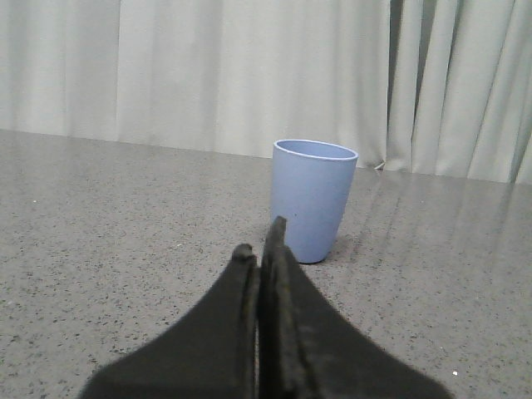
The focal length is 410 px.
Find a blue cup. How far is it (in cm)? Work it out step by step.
Pixel: (312, 200)
Edges: (271, 196), (345, 207)
Size in pixels = √((345 − 271)² + (207 − 196)²) = 75 px
Real size ≈ 6.8 cm
Depth = focal length × real size ÷ size in pixels = 410 × 6.8 ÷ 75 = 37.2 cm
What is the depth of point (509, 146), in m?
0.838
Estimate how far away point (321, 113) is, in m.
0.780
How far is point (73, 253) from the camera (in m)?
0.352
